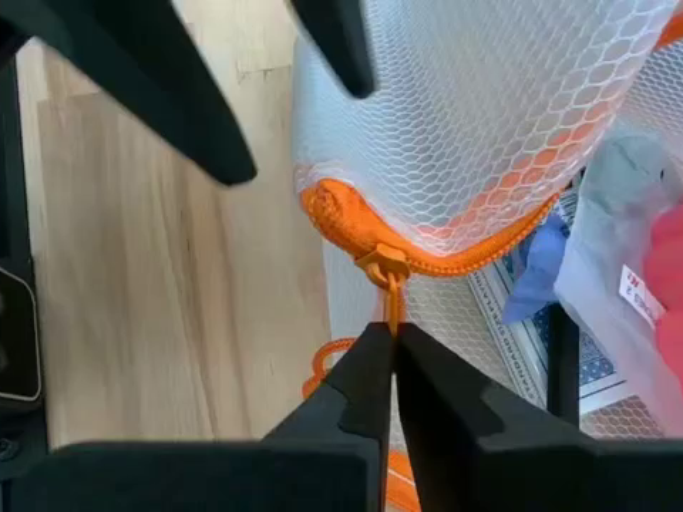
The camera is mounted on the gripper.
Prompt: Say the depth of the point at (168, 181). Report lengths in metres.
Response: 0.200

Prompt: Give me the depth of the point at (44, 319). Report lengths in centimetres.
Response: 17.2

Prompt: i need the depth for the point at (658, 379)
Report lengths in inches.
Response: 6.2

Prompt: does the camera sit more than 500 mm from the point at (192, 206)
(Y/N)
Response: N

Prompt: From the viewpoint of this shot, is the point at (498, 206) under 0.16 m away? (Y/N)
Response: Y

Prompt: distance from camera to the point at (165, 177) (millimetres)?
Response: 201

